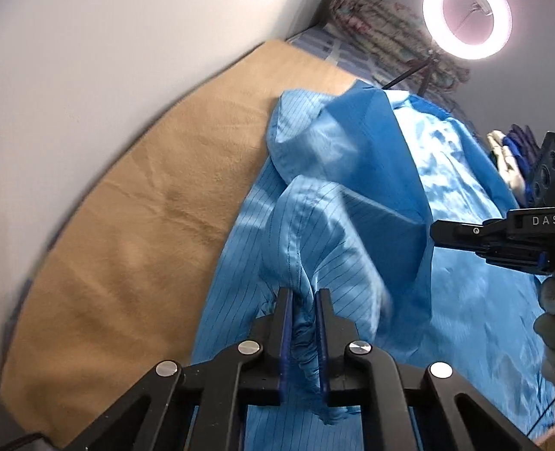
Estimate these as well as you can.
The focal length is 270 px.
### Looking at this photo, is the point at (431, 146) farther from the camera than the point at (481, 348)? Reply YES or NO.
YES

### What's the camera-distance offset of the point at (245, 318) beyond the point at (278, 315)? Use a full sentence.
Taking the point at (278, 315) as the reference, the point at (245, 318) is farther away by 6.0 centimeters.

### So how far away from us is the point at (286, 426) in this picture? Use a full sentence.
The distance from the camera to the point at (286, 426) is 12.1 centimeters.

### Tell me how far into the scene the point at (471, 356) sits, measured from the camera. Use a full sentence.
The point at (471, 356) sits 19.7 centimeters from the camera.

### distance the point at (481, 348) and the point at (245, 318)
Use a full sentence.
The vector from the point at (481, 348) to the point at (245, 318) has a length of 26.6 centimeters.

